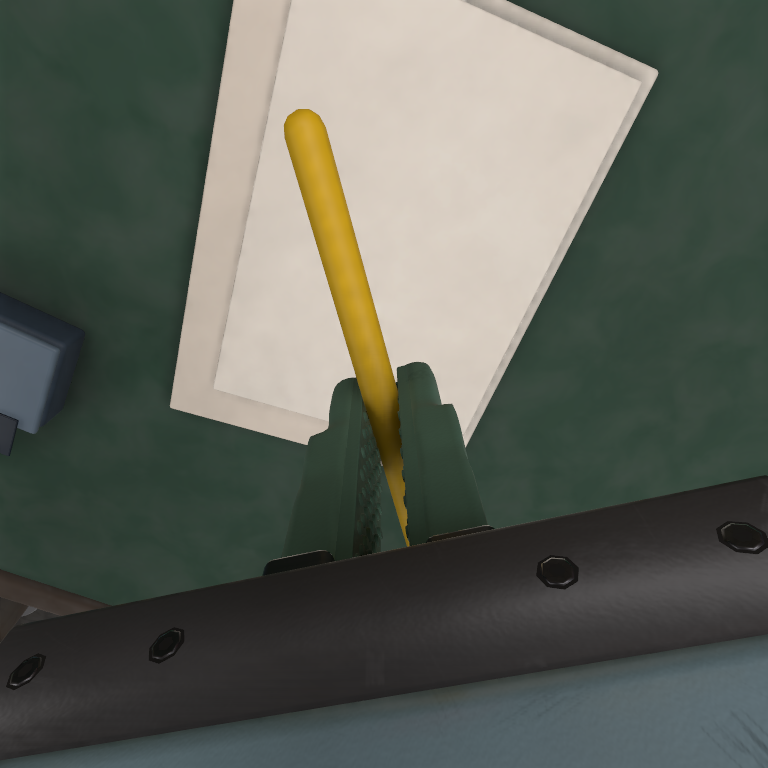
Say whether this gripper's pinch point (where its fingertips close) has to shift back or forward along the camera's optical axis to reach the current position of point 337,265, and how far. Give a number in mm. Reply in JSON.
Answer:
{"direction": "back", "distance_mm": 35}

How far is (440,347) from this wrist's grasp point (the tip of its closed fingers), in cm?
20.0

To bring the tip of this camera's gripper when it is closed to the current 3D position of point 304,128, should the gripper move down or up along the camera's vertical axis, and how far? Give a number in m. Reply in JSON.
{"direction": "up", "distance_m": 0.062}

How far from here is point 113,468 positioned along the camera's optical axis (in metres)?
0.411

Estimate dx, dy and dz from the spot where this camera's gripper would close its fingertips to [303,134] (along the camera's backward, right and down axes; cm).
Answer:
(4.5, -2.0, -6.1)

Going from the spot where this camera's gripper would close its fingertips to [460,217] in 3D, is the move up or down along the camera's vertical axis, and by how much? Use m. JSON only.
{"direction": "up", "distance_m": 0.112}

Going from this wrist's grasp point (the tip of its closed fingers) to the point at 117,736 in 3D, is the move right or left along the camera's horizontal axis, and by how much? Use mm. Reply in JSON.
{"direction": "left", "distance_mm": 31}

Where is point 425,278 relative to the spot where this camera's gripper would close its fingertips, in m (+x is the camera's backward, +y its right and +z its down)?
(-0.170, 0.027, -0.076)

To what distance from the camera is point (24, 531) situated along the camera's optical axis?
444 mm

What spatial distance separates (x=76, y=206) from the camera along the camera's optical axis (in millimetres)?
311

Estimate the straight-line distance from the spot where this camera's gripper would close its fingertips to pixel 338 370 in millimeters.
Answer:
205

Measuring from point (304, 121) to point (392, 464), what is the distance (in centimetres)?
9.0

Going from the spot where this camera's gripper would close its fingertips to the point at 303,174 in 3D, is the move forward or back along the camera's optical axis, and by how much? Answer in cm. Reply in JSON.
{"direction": "back", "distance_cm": 4.1}

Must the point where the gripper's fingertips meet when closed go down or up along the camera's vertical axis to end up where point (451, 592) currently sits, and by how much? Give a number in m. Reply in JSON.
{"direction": "down", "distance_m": 0.021}

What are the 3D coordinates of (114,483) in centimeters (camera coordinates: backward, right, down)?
(-41.9, -23.9, 8.8)

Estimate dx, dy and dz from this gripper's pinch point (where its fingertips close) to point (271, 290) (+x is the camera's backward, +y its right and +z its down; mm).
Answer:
(-173, -79, -69)

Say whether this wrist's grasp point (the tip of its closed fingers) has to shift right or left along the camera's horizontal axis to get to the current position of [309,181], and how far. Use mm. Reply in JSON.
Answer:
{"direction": "left", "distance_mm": 19}

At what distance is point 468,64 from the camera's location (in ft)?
0.872
